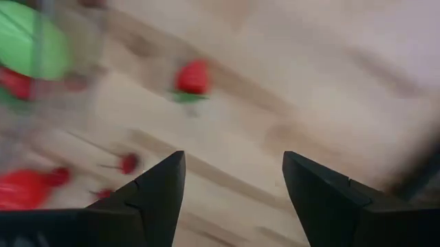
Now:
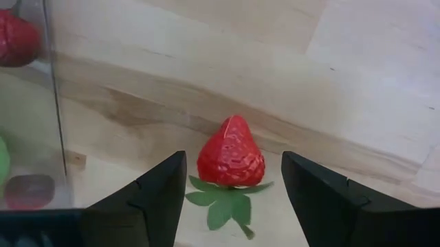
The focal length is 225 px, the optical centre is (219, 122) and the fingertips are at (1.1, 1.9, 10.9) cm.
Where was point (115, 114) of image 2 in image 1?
[130, 46]
